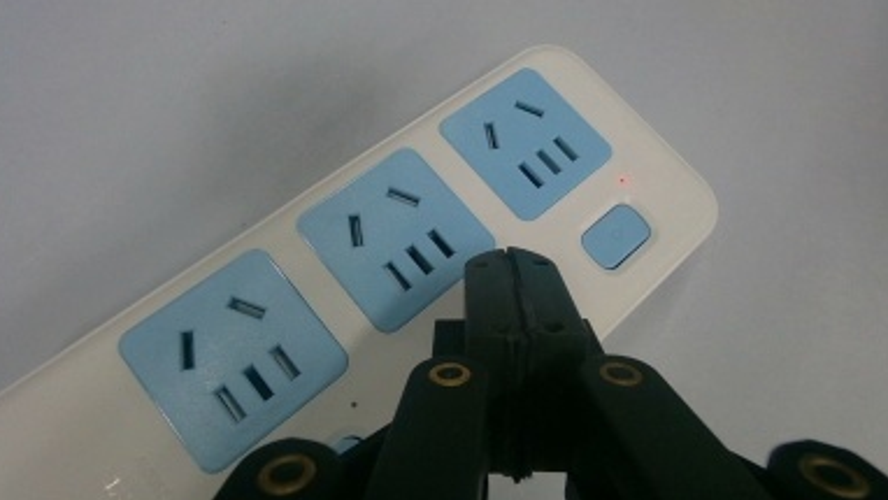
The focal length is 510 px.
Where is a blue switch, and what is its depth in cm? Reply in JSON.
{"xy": [614, 236], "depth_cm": 12.4}
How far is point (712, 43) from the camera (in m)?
0.190
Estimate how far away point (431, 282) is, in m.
0.113
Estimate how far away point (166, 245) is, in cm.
13.8
